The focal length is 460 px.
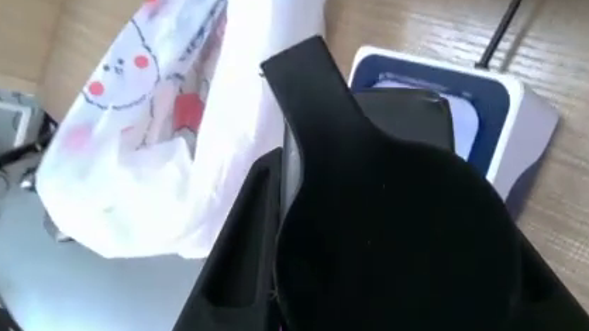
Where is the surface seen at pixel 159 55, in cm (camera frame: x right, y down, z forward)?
(-11.5, -9.5, 40.8)

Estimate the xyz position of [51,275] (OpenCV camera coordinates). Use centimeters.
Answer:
(-113.8, 51.8, 217.9)

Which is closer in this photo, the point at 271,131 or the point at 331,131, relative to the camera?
the point at 331,131

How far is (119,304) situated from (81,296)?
29.2cm

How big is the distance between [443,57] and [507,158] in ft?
0.344

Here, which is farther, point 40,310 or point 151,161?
point 40,310

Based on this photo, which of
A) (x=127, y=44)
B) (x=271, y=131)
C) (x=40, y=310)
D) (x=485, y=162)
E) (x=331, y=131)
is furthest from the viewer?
(x=40, y=310)

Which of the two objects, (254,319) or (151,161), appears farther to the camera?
(151,161)

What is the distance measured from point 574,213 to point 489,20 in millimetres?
125

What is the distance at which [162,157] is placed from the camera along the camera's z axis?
419 mm

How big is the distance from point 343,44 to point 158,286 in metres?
1.505

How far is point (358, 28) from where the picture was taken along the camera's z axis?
0.340 metres

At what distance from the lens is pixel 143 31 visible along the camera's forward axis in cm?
40.4

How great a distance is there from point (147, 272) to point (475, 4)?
1.648m

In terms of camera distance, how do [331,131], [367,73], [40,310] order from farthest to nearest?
[40,310]
[367,73]
[331,131]

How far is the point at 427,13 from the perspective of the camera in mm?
305

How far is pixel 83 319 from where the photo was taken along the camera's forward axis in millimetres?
1935

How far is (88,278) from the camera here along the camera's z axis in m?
1.971

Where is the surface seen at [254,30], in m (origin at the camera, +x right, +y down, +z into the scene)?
(-0.024, -0.082, 0.285)

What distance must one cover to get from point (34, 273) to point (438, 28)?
98.61 inches

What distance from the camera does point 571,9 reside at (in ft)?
0.813

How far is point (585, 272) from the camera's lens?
22.0 centimetres

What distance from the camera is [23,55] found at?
2.184ft
